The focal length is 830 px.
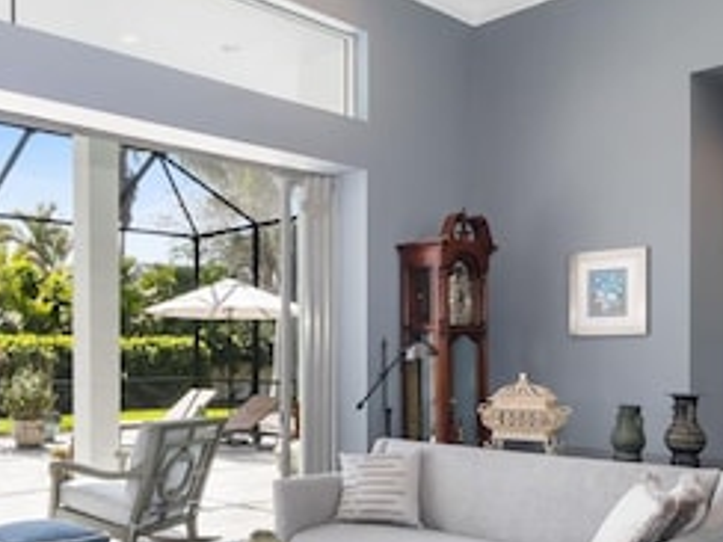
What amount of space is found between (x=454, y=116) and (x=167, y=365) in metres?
5.92

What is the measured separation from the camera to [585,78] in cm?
553

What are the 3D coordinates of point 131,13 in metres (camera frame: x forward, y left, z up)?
(4.12, 1.15, 1.25)

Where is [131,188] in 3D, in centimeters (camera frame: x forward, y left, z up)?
(990, 281, 98)

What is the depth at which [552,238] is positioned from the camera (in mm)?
5573

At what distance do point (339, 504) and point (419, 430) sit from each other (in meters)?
1.50

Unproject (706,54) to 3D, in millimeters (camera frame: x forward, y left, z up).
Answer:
(5089, -1823, 1140)

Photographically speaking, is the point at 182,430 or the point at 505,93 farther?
the point at 505,93

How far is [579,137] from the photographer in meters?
5.52

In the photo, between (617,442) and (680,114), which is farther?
(680,114)

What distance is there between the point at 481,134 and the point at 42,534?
385cm

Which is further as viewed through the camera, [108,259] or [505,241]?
[108,259]

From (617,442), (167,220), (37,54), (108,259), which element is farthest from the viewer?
(167,220)

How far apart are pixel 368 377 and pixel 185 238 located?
617cm

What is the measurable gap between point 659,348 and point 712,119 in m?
1.39

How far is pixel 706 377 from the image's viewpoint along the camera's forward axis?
5127mm

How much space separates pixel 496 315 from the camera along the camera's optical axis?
5755 mm

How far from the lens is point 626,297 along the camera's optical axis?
522 cm

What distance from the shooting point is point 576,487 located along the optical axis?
11.5 feet

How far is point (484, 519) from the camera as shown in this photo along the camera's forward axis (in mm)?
3675

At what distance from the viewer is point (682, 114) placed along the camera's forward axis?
16.9 ft

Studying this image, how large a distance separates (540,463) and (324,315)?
6.25 feet

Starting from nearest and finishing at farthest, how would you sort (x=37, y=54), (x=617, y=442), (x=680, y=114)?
(x=37, y=54) < (x=617, y=442) < (x=680, y=114)
